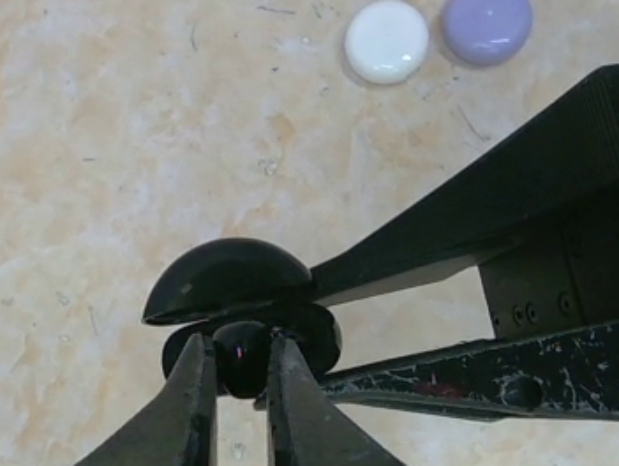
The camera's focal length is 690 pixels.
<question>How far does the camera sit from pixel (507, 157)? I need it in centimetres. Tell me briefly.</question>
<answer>15.9 centimeters.</answer>
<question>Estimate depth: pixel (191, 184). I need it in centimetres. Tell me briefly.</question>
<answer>Roughly 42.9 centimeters.</answer>
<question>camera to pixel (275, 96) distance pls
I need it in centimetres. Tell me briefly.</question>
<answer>About 43.3 centimeters from the camera.</answer>
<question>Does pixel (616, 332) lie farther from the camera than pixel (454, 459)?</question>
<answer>No.</answer>
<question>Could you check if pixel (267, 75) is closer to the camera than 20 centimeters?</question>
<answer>No.</answer>
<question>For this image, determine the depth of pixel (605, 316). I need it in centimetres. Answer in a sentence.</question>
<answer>It's about 16.7 centimeters away.</answer>
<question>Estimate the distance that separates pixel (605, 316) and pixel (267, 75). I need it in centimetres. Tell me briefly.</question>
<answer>Looks like 30.9 centimeters.</answer>
